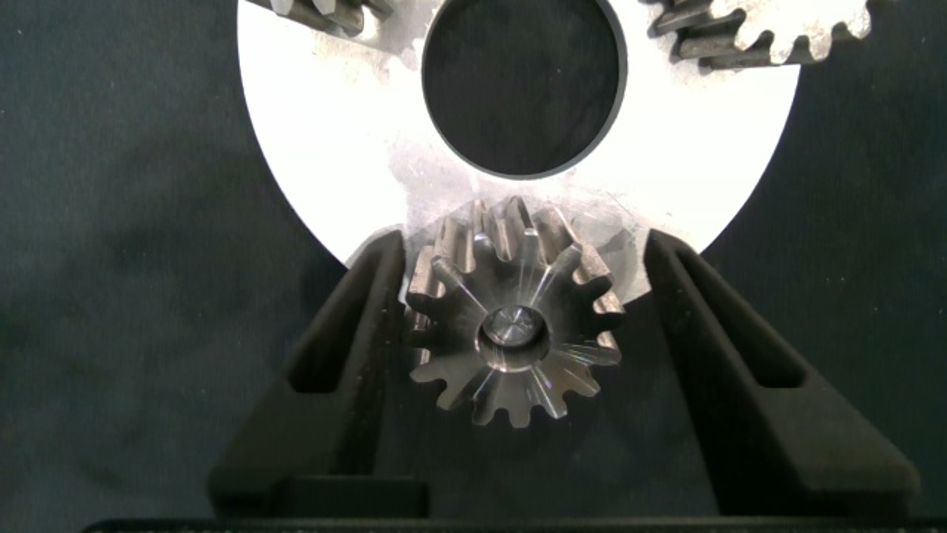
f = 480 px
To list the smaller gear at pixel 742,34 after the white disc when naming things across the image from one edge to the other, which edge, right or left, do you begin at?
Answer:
left
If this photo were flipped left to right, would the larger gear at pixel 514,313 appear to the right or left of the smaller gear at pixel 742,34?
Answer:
right
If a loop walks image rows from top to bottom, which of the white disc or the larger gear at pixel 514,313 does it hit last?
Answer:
the larger gear
